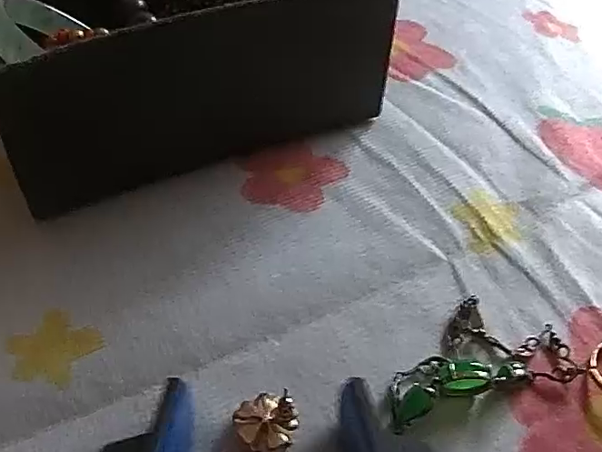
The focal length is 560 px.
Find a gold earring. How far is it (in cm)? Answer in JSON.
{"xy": [266, 425], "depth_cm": 12.0}
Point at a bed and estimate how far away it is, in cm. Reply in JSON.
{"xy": [178, 275], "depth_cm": 15.3}
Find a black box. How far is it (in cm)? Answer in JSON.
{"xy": [178, 38], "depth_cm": 13.9}
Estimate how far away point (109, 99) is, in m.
0.144
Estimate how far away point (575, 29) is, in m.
0.258
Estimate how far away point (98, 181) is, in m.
0.164
